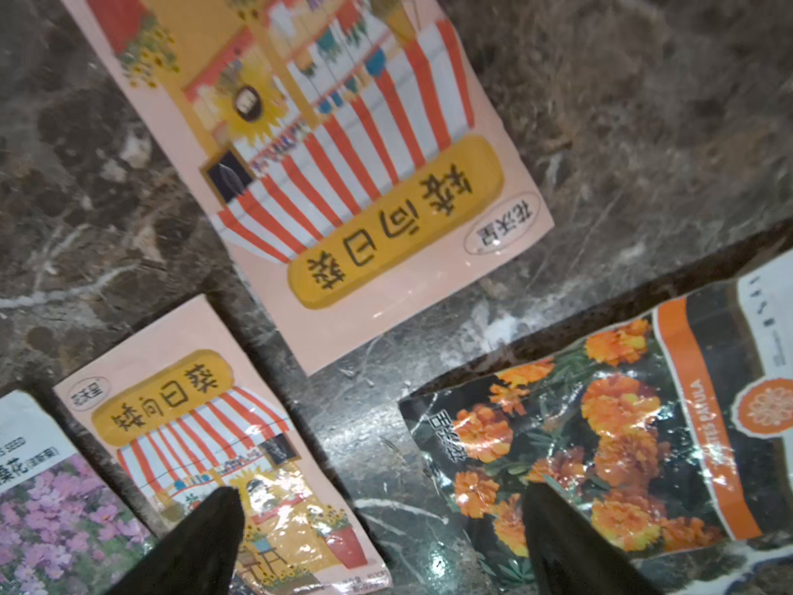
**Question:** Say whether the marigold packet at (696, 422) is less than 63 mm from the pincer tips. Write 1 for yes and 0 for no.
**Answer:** 0

